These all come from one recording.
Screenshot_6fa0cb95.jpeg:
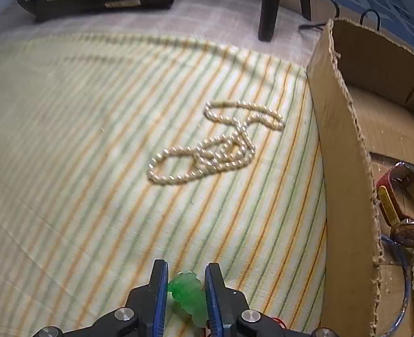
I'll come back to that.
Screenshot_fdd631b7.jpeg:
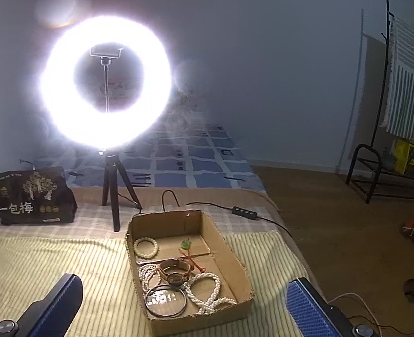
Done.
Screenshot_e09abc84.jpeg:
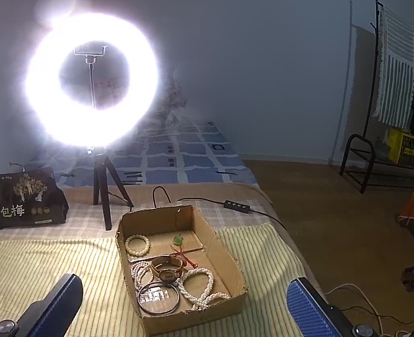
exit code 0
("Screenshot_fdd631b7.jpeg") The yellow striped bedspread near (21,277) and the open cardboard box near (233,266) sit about 16.6 inches from each other.
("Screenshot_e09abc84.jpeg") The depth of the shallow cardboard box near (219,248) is 16.8 inches.
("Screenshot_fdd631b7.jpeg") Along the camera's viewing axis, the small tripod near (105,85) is 18.7 inches out.
